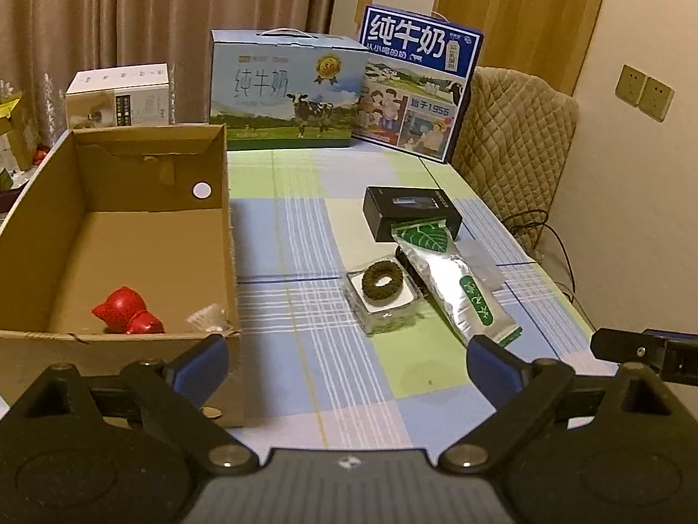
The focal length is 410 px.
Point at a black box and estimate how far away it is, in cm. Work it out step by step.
Position in the image: (387, 204)
Opposite edges: (364, 214), (460, 214)
Apparent size = 460 - 364 = 96 px
Real size ≈ 13.7 cm
Depth = focal length × real size / apparent size = 410 × 13.7 / 96 = 58.5 cm
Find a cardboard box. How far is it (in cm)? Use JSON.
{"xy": [108, 214], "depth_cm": 49.1}
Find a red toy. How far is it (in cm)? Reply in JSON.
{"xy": [122, 312], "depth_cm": 33.3}
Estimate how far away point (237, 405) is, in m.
0.28
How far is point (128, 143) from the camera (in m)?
0.45
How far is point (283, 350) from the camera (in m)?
0.39
